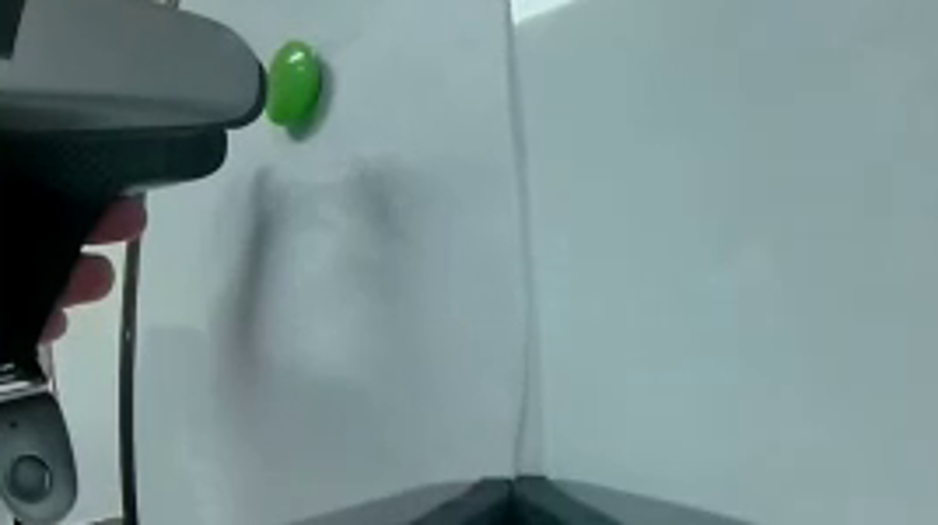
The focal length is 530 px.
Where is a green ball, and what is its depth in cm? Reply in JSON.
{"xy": [292, 78], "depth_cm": 16.4}
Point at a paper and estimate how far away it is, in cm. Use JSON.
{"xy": [330, 295], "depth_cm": 14.9}
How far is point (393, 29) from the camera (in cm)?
15.2
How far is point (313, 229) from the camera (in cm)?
15.9
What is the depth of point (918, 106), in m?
0.074
